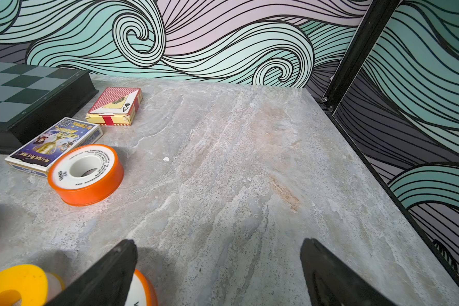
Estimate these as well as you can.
Considering only the image's vertical axis, the way the sealing tape near (23, 282) lies from the round orange spool near (97, 162) is down.
toward the sealing tape near (23, 282), the camera-relative depth direction for the round orange spool near (97, 162): closer
Centring the sealing tape near (23, 282) horizontally in the photo means moving it to the right.
As viewed by the camera, the round orange spool near (97, 162) sits, relative to the gripper fingers, on the left.
